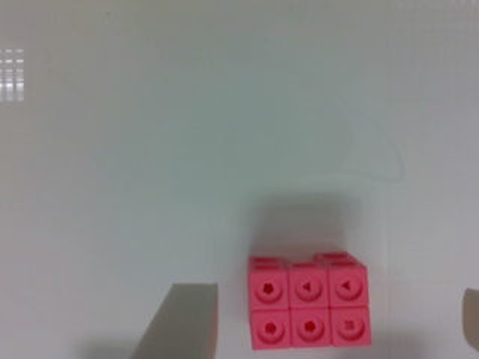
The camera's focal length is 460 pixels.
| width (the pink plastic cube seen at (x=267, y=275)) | 1.8 cm |
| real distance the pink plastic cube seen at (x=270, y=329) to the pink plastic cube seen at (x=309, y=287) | 2.9 cm |
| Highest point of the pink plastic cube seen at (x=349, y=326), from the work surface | 3.8 cm |
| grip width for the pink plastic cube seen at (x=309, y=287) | 1.8 cm |
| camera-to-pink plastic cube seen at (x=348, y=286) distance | 22.9 cm |
